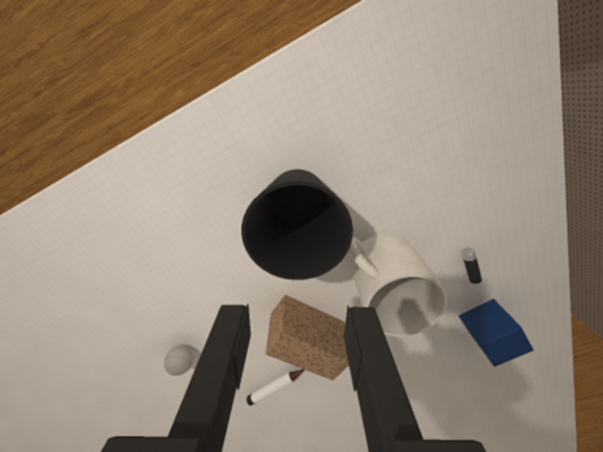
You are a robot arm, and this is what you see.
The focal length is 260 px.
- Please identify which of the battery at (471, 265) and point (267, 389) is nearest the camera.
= battery at (471, 265)
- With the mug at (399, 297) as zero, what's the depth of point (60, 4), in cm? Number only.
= 51.9
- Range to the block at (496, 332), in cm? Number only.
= 32.9
